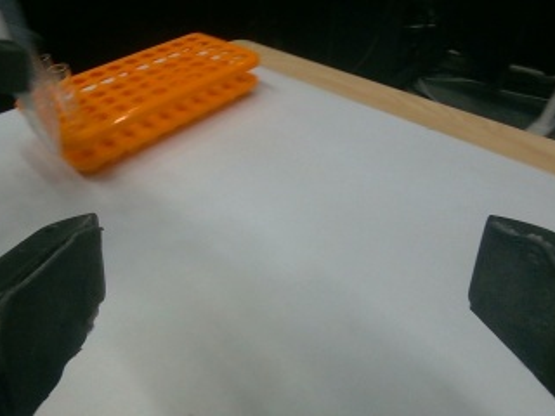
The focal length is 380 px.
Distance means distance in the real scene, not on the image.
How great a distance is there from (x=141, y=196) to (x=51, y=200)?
82 millimetres

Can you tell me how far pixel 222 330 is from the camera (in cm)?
23.4

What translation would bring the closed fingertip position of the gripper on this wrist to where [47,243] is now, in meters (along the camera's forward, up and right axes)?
(-0.045, 0.000, -0.043)

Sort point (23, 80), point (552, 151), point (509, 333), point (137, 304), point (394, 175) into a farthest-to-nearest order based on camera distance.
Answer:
1. point (552, 151)
2. point (394, 175)
3. point (137, 304)
4. point (23, 80)
5. point (509, 333)

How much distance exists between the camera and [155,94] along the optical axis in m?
0.37

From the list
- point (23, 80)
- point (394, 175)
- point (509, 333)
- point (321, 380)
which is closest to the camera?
point (509, 333)

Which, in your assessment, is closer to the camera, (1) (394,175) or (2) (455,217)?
(2) (455,217)

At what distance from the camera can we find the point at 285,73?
54.5 cm

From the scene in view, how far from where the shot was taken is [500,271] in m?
0.08

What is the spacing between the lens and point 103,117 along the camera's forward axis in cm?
34.1

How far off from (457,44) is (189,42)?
178.3 cm

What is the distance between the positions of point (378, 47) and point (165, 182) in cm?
138.7

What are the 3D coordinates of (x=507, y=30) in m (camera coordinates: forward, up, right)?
(1.464, 0.662, 0.850)

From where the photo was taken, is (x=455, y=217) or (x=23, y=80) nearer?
(x=23, y=80)

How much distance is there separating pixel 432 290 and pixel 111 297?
0.22 m

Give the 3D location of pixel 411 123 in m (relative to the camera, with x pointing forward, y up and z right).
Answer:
(0.409, 0.089, 0.141)

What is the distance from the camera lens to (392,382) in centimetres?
21.4

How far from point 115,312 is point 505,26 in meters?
1.73

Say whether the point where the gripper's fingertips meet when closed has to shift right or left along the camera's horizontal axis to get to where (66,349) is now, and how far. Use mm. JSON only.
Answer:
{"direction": "left", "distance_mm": 40}

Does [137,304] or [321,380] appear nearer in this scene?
[321,380]

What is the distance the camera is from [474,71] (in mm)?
1719

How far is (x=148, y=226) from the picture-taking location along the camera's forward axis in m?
0.30

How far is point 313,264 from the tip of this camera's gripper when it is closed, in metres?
0.17

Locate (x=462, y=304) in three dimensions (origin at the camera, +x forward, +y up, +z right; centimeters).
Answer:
(25.1, -6.2, 11.8)

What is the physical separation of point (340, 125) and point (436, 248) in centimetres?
17.8

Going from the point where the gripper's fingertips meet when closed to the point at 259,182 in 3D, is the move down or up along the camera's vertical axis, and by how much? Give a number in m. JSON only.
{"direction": "up", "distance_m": 0.029}

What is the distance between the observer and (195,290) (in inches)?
10.06
